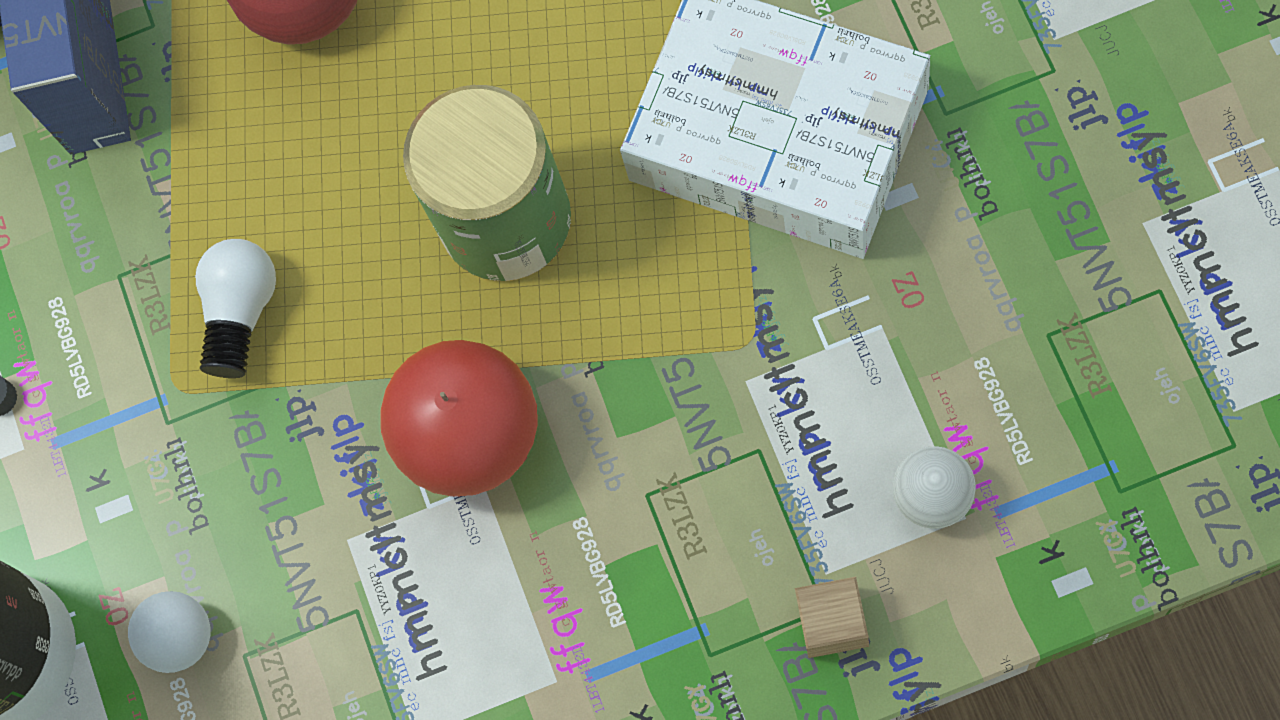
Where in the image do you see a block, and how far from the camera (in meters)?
(832,617), 1.176 meters

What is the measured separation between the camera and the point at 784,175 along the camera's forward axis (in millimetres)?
1227

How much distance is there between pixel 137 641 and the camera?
47.39 inches

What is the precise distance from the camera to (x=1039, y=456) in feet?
4.007

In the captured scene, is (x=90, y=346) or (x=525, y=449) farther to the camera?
(x=90, y=346)

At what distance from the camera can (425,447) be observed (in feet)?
3.885

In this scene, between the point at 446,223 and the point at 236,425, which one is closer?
the point at 446,223

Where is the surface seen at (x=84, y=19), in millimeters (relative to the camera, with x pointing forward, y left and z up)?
(1280, 308, 189)

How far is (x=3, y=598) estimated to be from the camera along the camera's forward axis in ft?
3.760

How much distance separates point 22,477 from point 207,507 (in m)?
0.107

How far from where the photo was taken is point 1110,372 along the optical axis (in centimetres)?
123.0

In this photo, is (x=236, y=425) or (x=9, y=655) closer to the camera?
(x=9, y=655)

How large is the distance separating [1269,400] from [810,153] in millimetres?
275

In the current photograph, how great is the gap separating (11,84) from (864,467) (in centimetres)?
50.0

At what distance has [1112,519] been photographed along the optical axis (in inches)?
47.56

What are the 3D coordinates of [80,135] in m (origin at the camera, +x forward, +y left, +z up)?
(1.305, 0.316, 0.127)

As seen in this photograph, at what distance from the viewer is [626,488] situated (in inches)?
48.78

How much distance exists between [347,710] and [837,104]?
414 millimetres

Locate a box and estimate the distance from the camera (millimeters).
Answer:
[777, 119], 1237 millimeters
